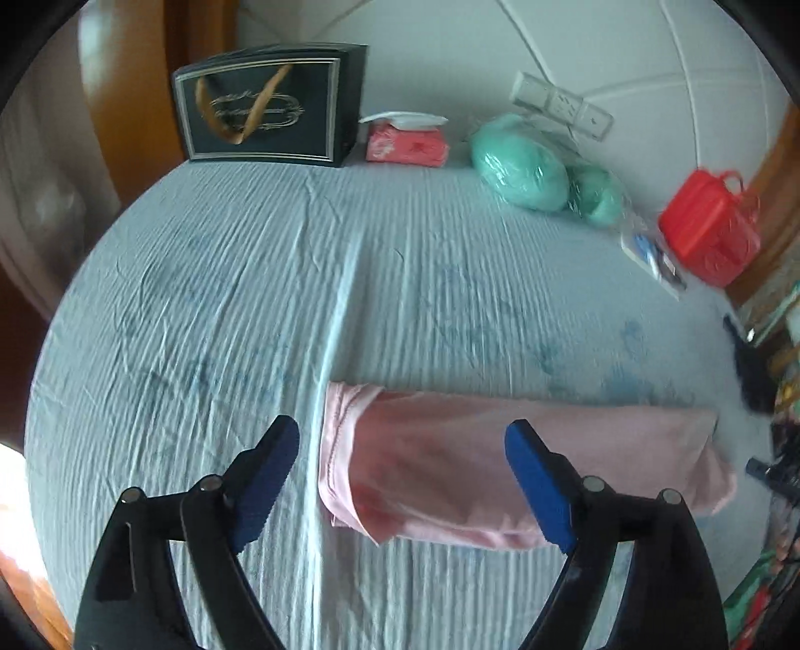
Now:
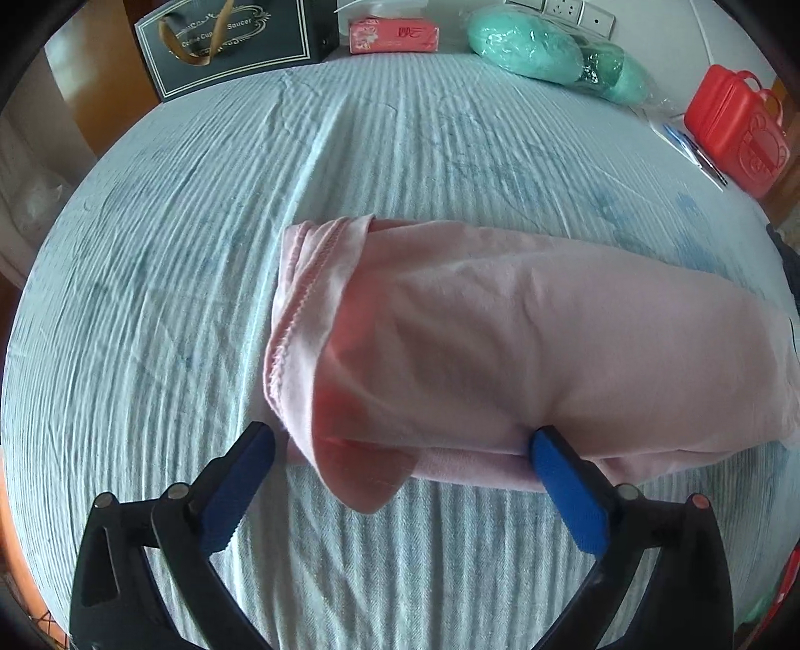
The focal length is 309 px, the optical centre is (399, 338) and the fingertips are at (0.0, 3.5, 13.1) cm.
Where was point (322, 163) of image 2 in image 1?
[347, 318]
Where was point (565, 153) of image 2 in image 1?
[529, 305]
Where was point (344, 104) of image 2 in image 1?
[361, 244]
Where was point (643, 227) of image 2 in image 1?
[576, 371]
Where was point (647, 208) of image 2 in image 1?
[586, 350]
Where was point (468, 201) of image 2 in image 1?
[446, 367]
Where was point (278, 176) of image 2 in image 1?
[313, 322]
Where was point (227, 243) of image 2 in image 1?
[279, 380]
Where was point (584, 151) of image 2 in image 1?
[545, 299]
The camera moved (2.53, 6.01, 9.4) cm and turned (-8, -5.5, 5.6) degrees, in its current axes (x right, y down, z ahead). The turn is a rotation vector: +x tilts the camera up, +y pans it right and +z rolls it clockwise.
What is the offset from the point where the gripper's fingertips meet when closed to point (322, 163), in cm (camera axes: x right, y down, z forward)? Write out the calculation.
In image 1: (347, 318)
Lens distortion: too large to triangulate
Depth by eye ≈ 17.0 cm
Right of the camera ≈ -4.9 cm
Down from the camera ≈ -11.1 cm
Offset = (right, down, depth) − fingertips = (-4.9, -11.1, 17.0) − (0.0, 3.5, 13.1) = (-4.9, -14.6, 3.9) cm
If I closed now, would that point be between the fingertips? no
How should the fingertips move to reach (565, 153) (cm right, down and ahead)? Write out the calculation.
In image 1: (529, 305)
Lens distortion: too large to triangulate
Depth by eye ≈ 18.9 cm
Right of the camera ≈ 13.5 cm
Down from the camera ≈ -14.9 cm
Offset = (right, down, depth) − fingertips = (13.5, -14.9, 18.9) − (0.0, 3.5, 13.1) = (13.5, -18.4, 5.8) cm
If I closed now, would that point be between the fingertips? no
